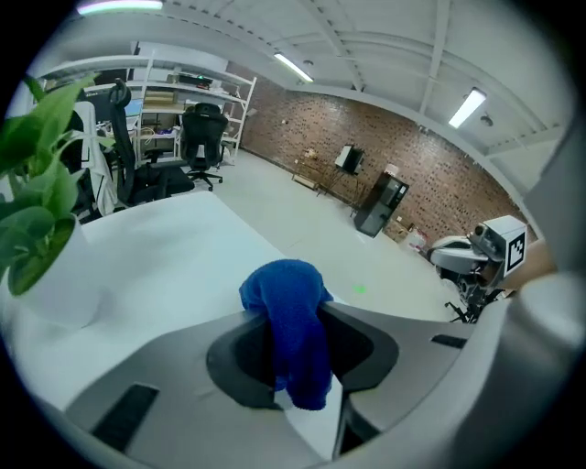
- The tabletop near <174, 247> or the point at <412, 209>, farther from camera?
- The point at <412, 209>.
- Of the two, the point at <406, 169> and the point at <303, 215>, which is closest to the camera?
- The point at <303, 215>.
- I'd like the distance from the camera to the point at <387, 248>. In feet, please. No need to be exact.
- ~7 feet.
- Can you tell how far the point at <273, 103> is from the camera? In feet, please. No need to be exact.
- ~11 feet.
